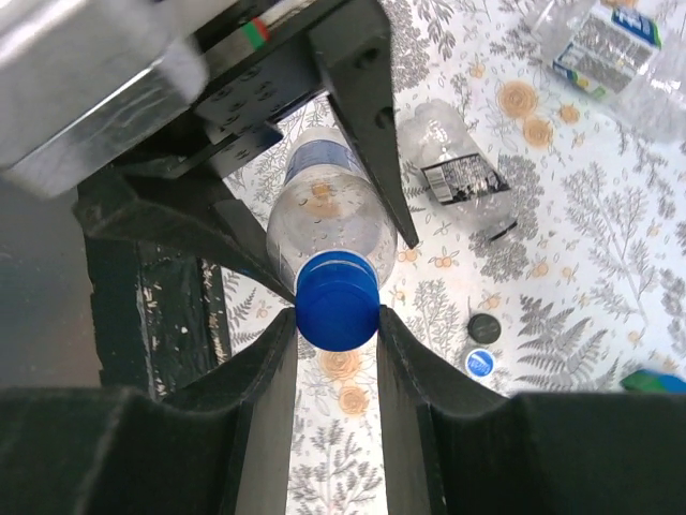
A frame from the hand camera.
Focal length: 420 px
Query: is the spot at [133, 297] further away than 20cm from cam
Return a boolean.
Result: True
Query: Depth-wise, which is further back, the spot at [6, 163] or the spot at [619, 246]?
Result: spot at [619, 246]
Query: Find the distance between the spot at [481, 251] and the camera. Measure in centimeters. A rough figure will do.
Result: 43
